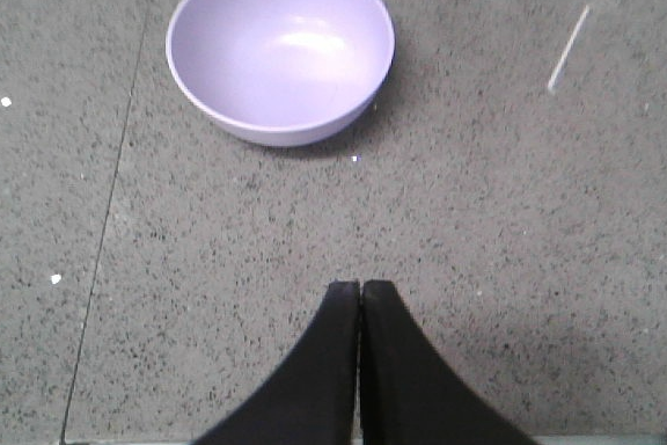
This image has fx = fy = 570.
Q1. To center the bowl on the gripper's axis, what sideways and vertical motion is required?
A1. Left 52 mm, up 13 mm

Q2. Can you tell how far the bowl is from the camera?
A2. ~390 mm

